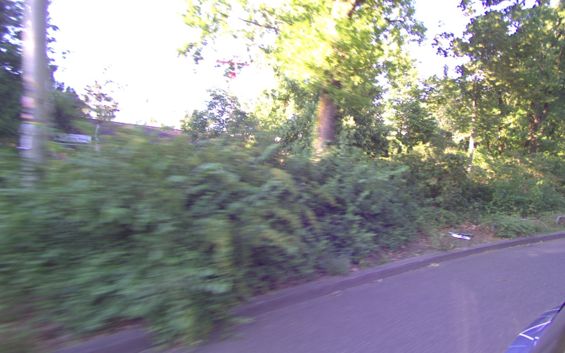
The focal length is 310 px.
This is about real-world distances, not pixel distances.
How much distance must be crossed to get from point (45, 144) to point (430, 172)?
8.56 m

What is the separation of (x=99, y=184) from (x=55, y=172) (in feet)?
2.34

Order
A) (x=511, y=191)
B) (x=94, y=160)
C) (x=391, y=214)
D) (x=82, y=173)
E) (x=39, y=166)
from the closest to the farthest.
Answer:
(x=94, y=160)
(x=82, y=173)
(x=39, y=166)
(x=391, y=214)
(x=511, y=191)

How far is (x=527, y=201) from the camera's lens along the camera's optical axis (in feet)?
35.3

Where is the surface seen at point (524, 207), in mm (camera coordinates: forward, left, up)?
(10074, -7637, -930)

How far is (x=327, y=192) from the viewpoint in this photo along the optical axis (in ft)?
17.3

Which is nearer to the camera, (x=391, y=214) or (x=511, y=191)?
(x=391, y=214)

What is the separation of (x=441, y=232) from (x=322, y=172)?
3.17m

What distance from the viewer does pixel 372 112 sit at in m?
22.5

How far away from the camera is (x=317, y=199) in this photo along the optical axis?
206 inches

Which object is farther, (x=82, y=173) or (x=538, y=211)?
(x=538, y=211)

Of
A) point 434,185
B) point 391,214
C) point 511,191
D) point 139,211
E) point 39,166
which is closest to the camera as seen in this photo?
point 139,211

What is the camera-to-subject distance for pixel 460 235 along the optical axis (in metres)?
7.41

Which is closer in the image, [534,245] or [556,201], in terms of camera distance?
[534,245]

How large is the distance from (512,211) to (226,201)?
986 cm

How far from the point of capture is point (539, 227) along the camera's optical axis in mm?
8742

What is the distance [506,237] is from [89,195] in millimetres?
8484

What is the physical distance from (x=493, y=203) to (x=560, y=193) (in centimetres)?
352

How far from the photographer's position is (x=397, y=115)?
30.5m

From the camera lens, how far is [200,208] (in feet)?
12.3

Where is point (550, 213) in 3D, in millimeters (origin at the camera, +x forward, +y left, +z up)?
(10173, -8512, -1140)

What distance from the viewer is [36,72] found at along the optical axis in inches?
164

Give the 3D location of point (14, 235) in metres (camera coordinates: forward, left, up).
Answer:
(3.25, 2.82, -0.60)
